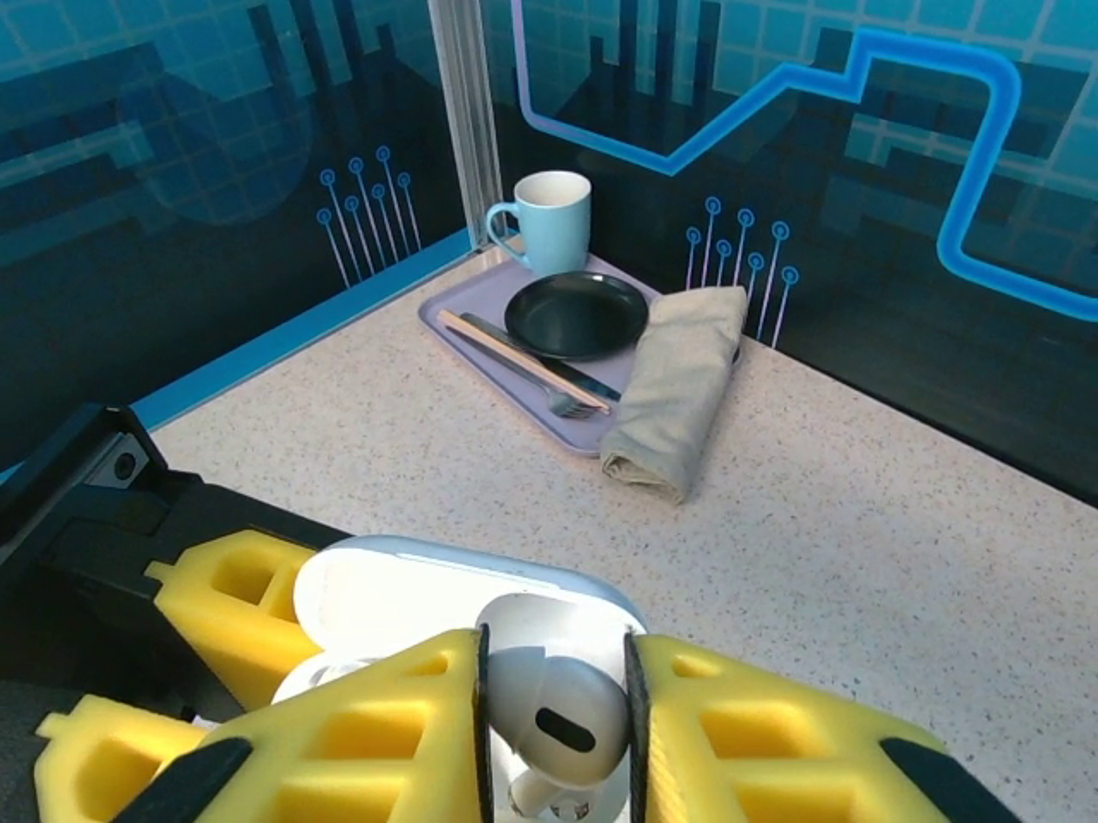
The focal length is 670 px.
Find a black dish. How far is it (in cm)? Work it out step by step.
Location: (577, 316)
Edge pixels: (505, 315), (647, 315)
Span in pixels = 647 - 505 = 142 px
Physical span ~ 14.9 cm
Depth = focal length * physical span / span in pixels = 670 * 14.9 / 142 = 70.3 cm
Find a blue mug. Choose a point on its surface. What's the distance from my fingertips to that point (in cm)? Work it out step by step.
Where the fingertips would meet: pixel (561, 667), depth ~ 9.3 cm
Blue mug: pixel (551, 206), depth ~ 70.0 cm
Ahead = object depth - fingertip depth = 70.0 - 9.3 = 60.7 cm
Right of the fingertips ~ -0.1 cm
Down from the fingertips ~ -25.6 cm
Straight-line distance = sqrt(ahead**2 + right**2 + down**2) = sqrt(60.7**2 + (-0.1)**2 + (-25.6)**2) = 65.9 cm
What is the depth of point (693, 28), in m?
0.564
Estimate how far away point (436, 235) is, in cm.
88.8
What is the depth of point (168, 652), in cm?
12.6
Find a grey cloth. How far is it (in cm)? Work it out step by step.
Location: (688, 343)
Edge pixels: (633, 369), (721, 399)
Span in pixels = sqrt((721 - 633)**2 + (399 - 369)**2) = 93 px
Physical span ~ 8.9 cm
Depth = focal length * physical span / span in pixels = 670 * 8.9 / 93 = 64.1 cm
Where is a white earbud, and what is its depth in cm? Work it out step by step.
Location: (558, 710)
Edge pixels: (540, 648), (579, 788)
Span in pixels = sqrt((579 - 540)**2 + (788 - 648)**2) = 145 px
Physical span ~ 1.9 cm
Depth = focal length * physical span / span in pixels = 670 * 1.9 / 145 = 8.8 cm
